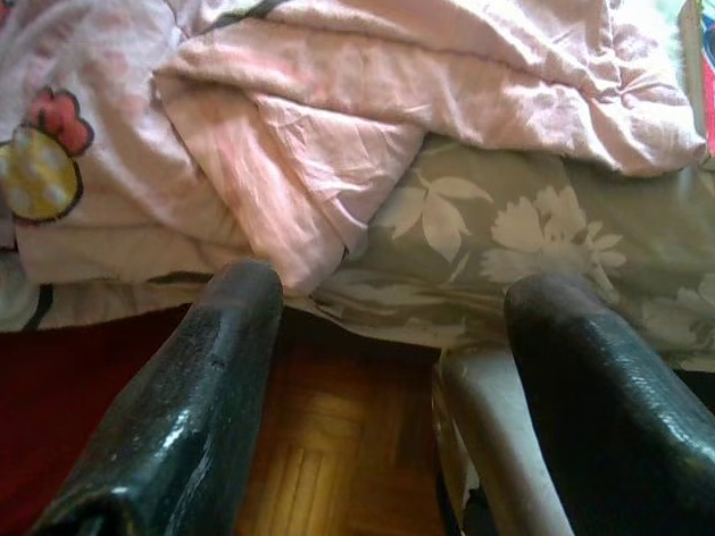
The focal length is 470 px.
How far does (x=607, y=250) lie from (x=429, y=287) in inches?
5.35

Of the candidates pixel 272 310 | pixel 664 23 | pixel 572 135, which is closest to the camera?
pixel 272 310

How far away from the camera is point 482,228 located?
12.47 inches

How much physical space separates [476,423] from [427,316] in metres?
0.159

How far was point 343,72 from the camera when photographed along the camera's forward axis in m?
0.299

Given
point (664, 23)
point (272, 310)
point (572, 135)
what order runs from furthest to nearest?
point (664, 23) → point (572, 135) → point (272, 310)

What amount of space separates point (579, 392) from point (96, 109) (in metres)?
0.325

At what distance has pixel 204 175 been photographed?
306 mm

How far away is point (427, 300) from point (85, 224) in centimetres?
27.1

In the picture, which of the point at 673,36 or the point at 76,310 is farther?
the point at 76,310

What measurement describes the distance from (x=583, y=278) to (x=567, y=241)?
0.113 ft

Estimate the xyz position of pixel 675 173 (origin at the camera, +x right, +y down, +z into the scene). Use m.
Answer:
(0.205, -0.061, 0.294)

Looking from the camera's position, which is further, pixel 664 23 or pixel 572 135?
pixel 664 23

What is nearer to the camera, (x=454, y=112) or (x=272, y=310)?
(x=272, y=310)

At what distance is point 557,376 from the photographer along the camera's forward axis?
7.8cm

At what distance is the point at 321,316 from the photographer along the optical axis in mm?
477

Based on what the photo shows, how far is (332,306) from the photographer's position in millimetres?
449

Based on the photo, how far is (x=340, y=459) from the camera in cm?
64.3

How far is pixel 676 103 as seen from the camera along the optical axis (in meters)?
0.292

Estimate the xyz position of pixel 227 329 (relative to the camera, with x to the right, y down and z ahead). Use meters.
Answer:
(-0.019, 0.009, 0.069)

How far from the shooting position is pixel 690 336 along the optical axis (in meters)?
0.358

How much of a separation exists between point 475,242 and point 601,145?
3.89 inches

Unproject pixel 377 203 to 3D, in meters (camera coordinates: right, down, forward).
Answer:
(0.013, -0.042, 0.305)
